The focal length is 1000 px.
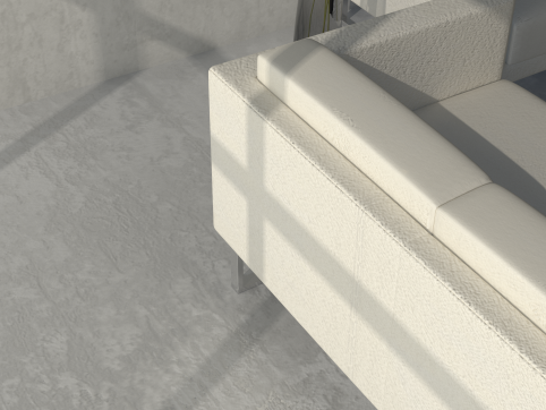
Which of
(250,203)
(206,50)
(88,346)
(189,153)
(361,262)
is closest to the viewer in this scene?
(361,262)

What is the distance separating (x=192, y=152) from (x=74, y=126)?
36 centimetres

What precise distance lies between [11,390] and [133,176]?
30.1 inches

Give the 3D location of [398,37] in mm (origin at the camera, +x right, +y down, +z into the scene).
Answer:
(278, -371, 2208)

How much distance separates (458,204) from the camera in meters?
1.64

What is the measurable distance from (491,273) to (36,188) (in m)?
1.50

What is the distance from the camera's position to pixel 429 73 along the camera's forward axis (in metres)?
2.33

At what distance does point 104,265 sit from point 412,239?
3.42ft

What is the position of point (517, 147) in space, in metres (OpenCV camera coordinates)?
(0.55, -0.13, 2.22)

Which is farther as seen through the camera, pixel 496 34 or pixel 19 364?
pixel 496 34

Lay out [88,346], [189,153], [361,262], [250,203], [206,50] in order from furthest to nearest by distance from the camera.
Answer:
1. [206,50]
2. [189,153]
3. [88,346]
4. [250,203]
5. [361,262]

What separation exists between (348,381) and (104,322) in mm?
575

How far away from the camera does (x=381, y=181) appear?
1.76 meters

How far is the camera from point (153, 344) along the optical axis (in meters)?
2.28

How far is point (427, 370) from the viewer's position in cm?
171

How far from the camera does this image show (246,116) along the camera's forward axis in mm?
1994

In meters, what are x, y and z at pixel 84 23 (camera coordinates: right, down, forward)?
(-0.55, -0.53, 2.98)

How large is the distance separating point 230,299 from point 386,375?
0.63 metres

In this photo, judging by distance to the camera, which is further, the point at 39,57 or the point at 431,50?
the point at 39,57

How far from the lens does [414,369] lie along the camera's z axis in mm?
1752

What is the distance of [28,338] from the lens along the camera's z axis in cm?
229

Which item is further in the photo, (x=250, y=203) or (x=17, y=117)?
(x=17, y=117)

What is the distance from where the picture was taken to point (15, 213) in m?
2.63
